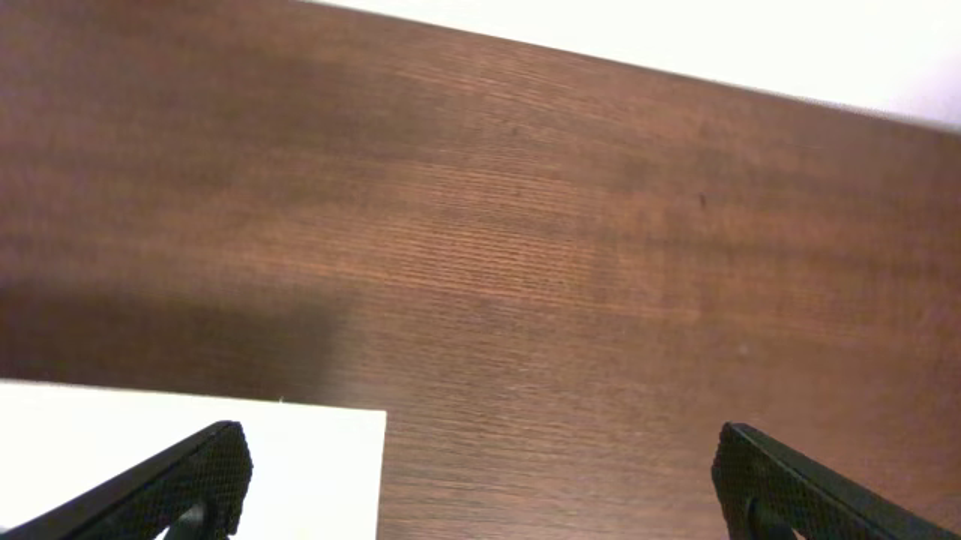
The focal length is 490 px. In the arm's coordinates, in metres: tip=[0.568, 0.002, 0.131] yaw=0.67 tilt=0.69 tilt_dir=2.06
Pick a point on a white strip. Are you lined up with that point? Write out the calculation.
White strip: pixel (841, 44)
Spot straight below the gripper: (432, 414)
Offset right in the image ≈ 0.203 m
Offset up in the image ≈ 0.187 m
Image right, in the arm's axes = (cos(yaw), sin(yaw)) = (cos(0.67), sin(0.67)) = (0.784, 0.621)
Image up, in the arm's axes = (-sin(yaw), cos(yaw)) = (-0.621, 0.784)
Move = offset right × image right + offset up × image up = 0.203 × (0.784, 0.621) + 0.187 × (-0.621, 0.784) = (0.043, 0.273) m
New position = tip + move = (0.568, 0.002) + (0.043, 0.273) = (0.611, 0.275) m
Length of the move = √(0.043² + 0.273²) = 0.276 m
Lined up (within 0.02 m)? 0.276 ≥ 0.02, so no
